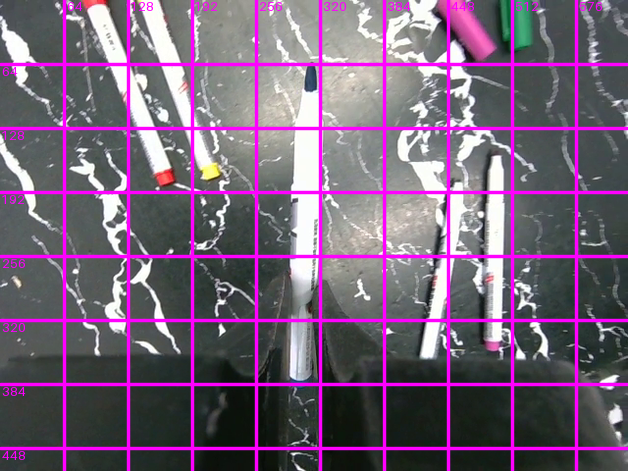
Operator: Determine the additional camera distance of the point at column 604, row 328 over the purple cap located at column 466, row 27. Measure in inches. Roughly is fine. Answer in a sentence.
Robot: The point at column 604, row 328 sits 2 in further back.
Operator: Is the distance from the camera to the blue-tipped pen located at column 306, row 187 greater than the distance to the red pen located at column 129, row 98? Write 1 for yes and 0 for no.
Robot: 0
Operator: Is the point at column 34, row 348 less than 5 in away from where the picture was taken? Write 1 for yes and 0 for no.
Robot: 0
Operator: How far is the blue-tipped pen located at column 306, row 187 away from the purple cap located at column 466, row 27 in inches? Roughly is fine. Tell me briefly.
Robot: approx 7 in
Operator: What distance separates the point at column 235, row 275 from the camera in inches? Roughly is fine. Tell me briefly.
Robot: Depth: 10 in.
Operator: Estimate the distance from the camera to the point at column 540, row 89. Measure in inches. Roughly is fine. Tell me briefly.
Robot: 9 in.
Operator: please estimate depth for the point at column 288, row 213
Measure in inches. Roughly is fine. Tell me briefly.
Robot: Close to 9 in.
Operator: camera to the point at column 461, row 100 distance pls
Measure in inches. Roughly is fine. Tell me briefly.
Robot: About 9 in from the camera.
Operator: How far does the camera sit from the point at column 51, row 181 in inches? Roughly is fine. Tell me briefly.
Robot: Looks like 9 in.
